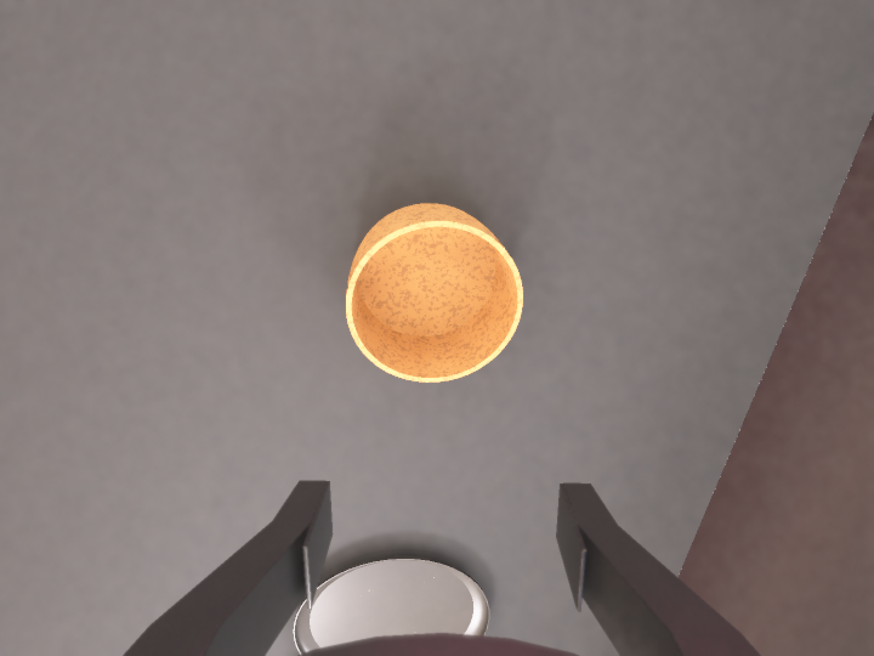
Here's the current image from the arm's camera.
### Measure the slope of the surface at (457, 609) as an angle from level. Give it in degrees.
0

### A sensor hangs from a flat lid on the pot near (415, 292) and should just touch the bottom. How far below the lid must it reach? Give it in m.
0.047

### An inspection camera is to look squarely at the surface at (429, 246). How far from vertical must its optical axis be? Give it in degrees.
0

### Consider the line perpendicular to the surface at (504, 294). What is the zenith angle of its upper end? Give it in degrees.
85

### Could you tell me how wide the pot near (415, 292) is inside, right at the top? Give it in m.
0.098

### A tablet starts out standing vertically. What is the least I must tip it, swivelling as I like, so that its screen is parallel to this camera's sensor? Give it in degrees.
61

